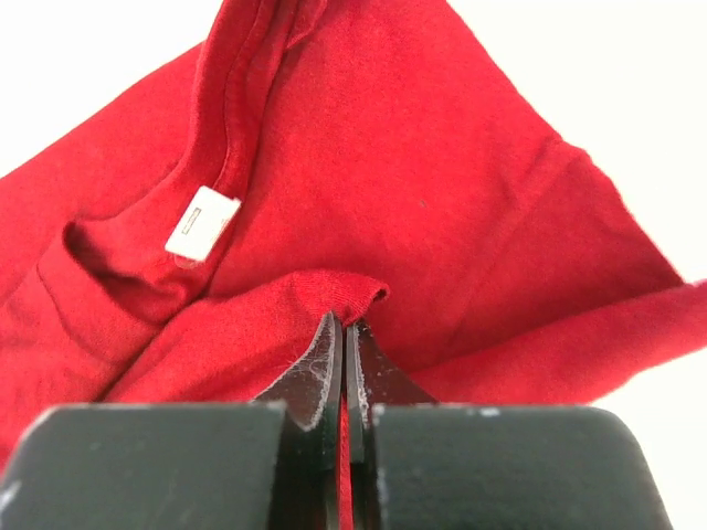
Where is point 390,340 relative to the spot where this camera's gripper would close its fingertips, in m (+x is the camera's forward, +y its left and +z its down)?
(0.022, -0.017, 0.009)

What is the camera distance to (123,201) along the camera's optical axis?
0.189m

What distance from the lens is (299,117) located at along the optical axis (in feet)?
0.568

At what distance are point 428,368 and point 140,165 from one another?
14.9 centimetres

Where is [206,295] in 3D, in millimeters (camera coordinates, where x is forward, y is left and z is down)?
(185, 62, 13)

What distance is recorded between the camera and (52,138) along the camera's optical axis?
204mm

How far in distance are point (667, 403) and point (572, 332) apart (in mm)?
47

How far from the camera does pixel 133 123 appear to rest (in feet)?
0.615

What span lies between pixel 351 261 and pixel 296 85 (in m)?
0.074

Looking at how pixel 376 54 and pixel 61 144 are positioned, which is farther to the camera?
pixel 61 144

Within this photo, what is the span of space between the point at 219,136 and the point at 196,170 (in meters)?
0.016

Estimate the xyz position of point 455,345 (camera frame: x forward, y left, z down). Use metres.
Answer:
(0.168, -0.041, 0.031)

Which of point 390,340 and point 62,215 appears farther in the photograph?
point 62,215

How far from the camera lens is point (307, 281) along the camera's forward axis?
0.158 m

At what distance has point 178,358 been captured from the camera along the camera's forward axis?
166mm

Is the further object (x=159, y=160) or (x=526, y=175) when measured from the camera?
(x=159, y=160)

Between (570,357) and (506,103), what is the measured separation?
0.094 m

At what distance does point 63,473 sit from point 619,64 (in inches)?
7.29

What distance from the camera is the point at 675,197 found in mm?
149

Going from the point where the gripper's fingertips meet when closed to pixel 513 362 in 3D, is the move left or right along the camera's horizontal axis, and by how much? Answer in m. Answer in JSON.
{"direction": "right", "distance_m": 0.059}

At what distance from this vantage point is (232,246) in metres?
0.182

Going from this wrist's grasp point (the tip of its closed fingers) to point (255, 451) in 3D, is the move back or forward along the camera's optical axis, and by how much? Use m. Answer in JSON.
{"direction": "back", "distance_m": 0.117}

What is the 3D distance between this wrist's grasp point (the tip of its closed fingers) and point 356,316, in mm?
9

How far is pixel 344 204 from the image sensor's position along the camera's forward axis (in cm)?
17.3

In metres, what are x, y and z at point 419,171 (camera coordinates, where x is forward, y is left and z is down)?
(0.168, -0.026, -0.037)
